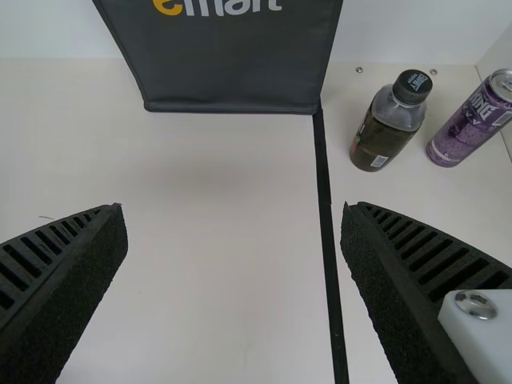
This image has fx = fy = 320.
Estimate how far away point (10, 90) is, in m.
0.558
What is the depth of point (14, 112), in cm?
53.8
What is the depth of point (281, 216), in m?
0.463
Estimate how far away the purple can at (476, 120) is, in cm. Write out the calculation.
Real span: about 5.6 cm
Endpoints: (461, 106), (493, 135)
Span in pixels = sqrt((493 - 461)^2 + (135 - 106)^2) = 43 px
Depth = focal length * real span / span in pixels = 320 * 5.6 / 43 = 41.7 cm
